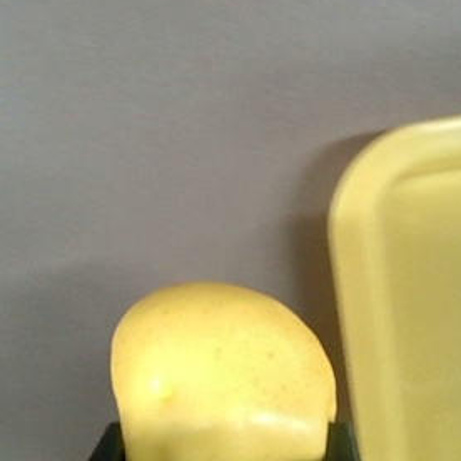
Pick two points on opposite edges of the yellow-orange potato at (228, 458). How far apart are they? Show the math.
Real span ≈ 4.3 cm
Edges: (126, 458), (324, 458)
Span in pixels = 324 - 126 = 198 px
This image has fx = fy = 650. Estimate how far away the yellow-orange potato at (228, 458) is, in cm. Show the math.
Distance = focal length · real span / span in pixels = 650 · 4.3 / 198 = 14.1 cm
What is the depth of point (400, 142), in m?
0.218
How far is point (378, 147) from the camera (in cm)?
21.8
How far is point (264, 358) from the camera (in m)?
0.143
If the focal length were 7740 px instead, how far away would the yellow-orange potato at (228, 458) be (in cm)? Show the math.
Distance = focal length · real span / span in pixels = 7740 · 4.3 / 198 = 168.1 cm
